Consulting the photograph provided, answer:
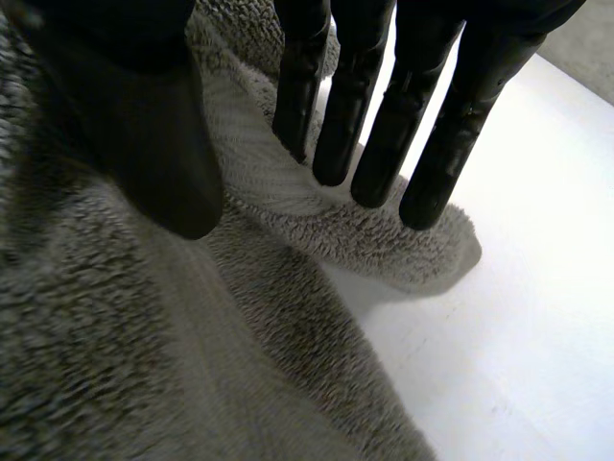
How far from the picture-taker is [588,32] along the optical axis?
20.18 inches

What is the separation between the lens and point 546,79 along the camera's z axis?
51.0 cm

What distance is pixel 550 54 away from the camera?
54.9cm

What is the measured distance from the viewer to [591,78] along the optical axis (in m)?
0.528

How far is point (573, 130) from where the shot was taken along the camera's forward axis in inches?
17.47

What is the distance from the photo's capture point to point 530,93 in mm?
469

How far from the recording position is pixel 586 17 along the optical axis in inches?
19.99
